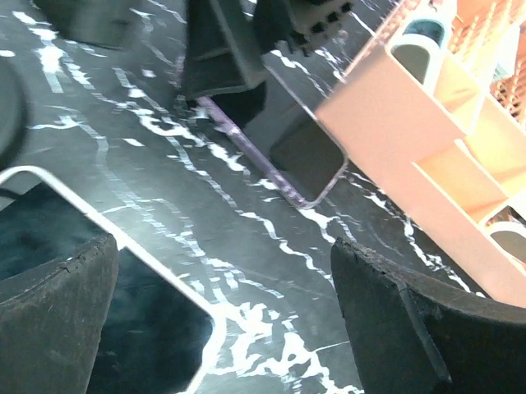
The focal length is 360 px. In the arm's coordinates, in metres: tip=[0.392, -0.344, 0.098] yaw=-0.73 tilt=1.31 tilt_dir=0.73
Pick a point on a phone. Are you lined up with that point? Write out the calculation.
Phone: at (21, 225)
Going straight down, the gripper lands at: (175, 274)
Offset right in the image ≈ -0.084 m
Offset up in the image ≈ 0.017 m
Image right, in the arm's axes = (cos(yaw), sin(yaw)) = (cos(-0.73), sin(-0.73)) = (0.745, -0.667)
Image up, in the arm's axes = (-sin(yaw), cos(yaw)) = (0.667, 0.745)
Move = offset right × image right + offset up × image up = -0.084 × (0.745, -0.667) + 0.017 × (0.667, 0.745) = (-0.051, 0.069) m
Target = tip + move = (0.392, -0.344) + (-0.051, 0.069) = (0.341, -0.275) m
Length of the move = √((-0.051)² + 0.069²) = 0.086 m
Lined up (within 0.02 m)? 0.086 ≥ 0.02, so no
